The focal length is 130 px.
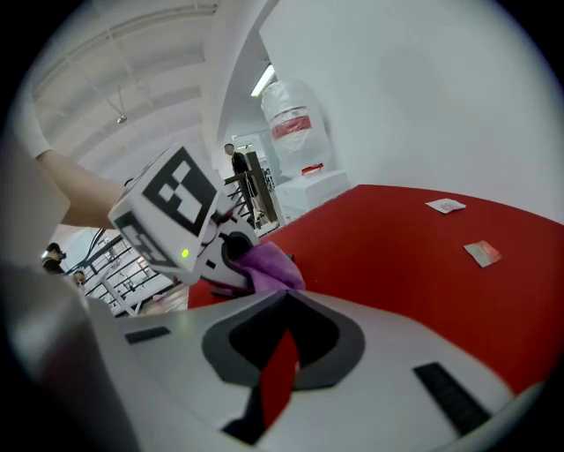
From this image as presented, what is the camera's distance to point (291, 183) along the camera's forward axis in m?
0.640

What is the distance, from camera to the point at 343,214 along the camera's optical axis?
1.293ft

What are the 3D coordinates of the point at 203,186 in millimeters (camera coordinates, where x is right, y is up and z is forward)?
(-71, 33, 103)

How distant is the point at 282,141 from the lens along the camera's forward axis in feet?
1.745

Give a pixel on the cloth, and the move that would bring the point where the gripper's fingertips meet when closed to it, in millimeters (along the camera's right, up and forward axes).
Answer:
[269, 264], offset (-13, 0, 65)

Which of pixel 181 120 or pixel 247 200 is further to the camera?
pixel 181 120

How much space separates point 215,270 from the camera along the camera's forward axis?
13.2 centimetres

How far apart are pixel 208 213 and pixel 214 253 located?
52mm

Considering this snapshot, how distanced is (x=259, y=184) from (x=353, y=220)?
6.289ft

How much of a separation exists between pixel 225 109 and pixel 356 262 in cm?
279.4

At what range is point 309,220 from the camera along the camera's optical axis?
429mm

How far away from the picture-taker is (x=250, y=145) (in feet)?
13.973

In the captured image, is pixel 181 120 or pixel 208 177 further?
pixel 181 120

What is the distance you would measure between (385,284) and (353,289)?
1.96 inches

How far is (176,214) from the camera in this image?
3.05 inches

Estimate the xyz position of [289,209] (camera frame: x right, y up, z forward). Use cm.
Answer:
(2.7, 7.7, 69.5)

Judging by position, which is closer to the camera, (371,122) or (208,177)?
(208,177)

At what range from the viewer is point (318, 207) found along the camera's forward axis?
49.8cm
